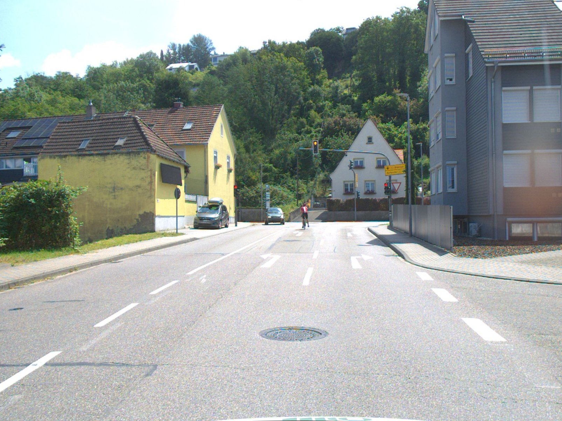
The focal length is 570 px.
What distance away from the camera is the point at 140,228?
3395cm

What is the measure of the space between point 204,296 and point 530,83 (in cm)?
1966

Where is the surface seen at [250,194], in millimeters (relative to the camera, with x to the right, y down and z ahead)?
(-3692, -1865, 68871)

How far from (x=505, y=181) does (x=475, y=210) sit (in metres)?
2.99

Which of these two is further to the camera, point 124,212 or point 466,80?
point 124,212

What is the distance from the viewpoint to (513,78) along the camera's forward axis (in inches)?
950

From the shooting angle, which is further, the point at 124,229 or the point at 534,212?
the point at 124,229

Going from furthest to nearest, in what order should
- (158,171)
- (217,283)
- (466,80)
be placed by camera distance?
(158,171)
(466,80)
(217,283)

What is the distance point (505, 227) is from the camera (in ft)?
79.5

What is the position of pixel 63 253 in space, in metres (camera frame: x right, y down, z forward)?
(-6.67, 1.26, 17.58)

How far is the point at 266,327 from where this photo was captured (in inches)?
290

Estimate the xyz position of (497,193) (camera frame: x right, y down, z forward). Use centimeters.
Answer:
(935, -70, 2422)

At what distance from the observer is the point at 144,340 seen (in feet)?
22.1

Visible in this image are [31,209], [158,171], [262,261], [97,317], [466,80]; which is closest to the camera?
[97,317]

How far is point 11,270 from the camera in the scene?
14064 millimetres

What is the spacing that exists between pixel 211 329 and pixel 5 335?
105 inches

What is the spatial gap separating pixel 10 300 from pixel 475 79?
73.7 ft

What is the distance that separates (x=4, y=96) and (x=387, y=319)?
1054cm

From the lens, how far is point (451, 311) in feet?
28.2

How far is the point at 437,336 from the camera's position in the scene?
669cm

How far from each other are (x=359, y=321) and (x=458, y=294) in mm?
3236

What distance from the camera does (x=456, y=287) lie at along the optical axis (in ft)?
36.3

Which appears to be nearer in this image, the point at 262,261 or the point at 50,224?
the point at 262,261
